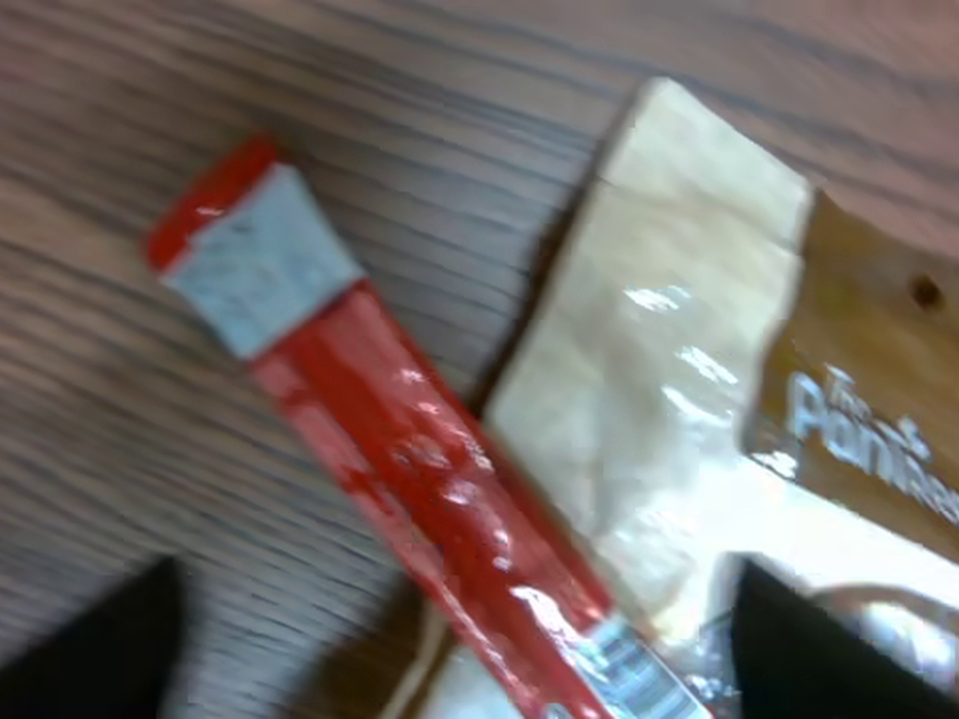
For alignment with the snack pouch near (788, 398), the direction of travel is right.
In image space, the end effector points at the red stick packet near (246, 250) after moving up.
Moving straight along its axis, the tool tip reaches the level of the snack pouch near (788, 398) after four centimetres.
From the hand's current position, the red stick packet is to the left.
